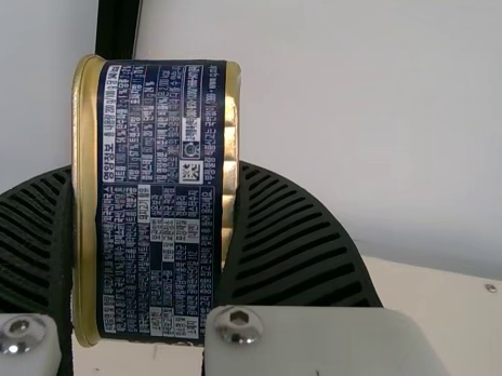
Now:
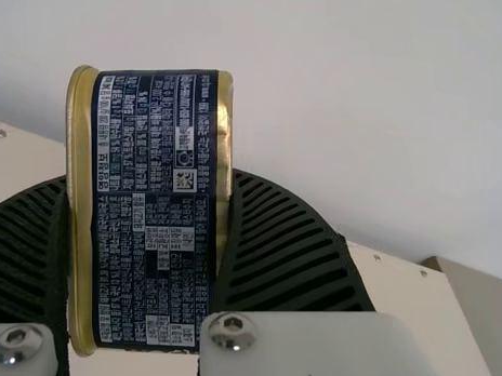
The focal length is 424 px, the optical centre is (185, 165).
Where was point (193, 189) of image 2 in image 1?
moved
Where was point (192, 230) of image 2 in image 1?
moved
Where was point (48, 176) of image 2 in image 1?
hidden
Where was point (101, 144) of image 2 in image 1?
moved
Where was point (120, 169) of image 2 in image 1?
moved
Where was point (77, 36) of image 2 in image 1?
[256, 139]
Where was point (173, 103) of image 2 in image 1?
moved
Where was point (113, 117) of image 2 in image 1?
moved
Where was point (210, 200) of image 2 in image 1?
moved
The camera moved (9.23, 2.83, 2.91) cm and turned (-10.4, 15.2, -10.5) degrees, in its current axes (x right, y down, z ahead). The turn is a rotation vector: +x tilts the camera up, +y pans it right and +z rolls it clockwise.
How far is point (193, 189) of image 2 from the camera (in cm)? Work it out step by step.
Same point in image 1: it moved, so can't triangulate
Estimated depth: about 11.2 cm
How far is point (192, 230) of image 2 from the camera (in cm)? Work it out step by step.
Same point in image 1: it moved, so can't triangulate
Estimated depth: about 11.3 cm
